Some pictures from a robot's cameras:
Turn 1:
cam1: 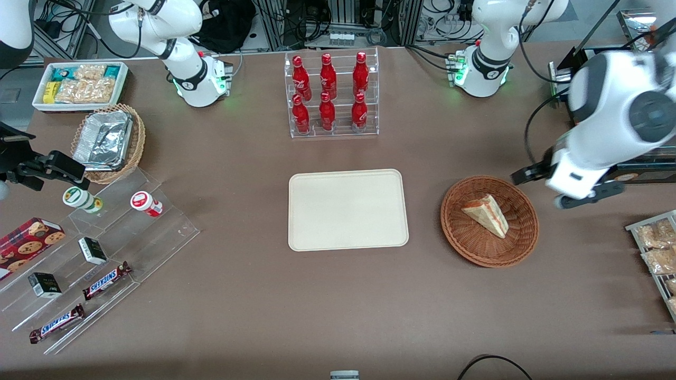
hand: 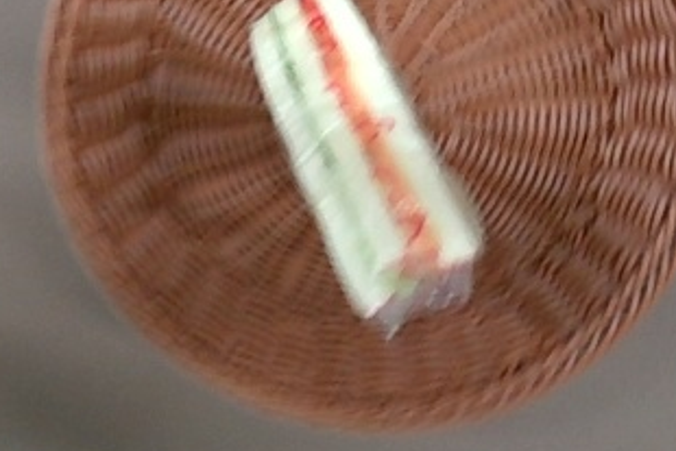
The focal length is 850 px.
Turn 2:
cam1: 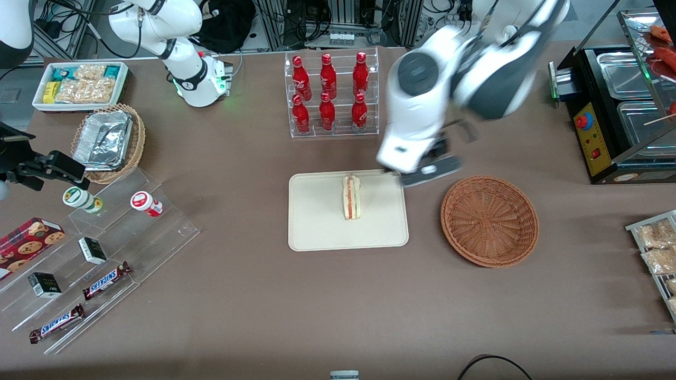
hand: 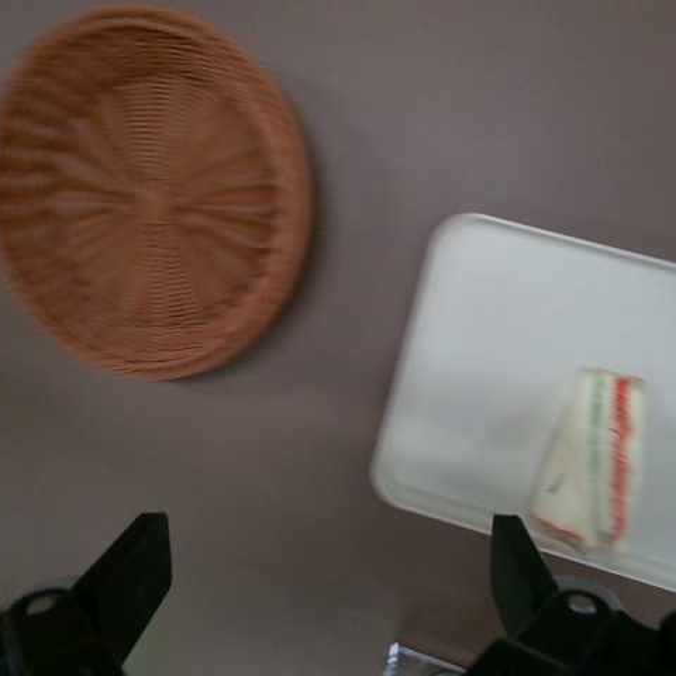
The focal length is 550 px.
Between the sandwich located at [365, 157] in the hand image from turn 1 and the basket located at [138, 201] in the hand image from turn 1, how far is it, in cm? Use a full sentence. Taking depth into account, the basket located at [138, 201] in the hand image from turn 1 and the sandwich located at [365, 157] in the hand image from turn 1 are 14.3cm apart.
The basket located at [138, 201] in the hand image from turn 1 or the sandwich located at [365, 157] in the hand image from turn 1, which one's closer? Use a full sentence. Of the sandwich located at [365, 157] in the hand image from turn 1 and the basket located at [138, 201] in the hand image from turn 1, the camera is closer to the sandwich.
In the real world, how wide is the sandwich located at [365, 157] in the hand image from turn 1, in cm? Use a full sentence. The sandwich located at [365, 157] in the hand image from turn 1 is approximately 5.0cm in width.
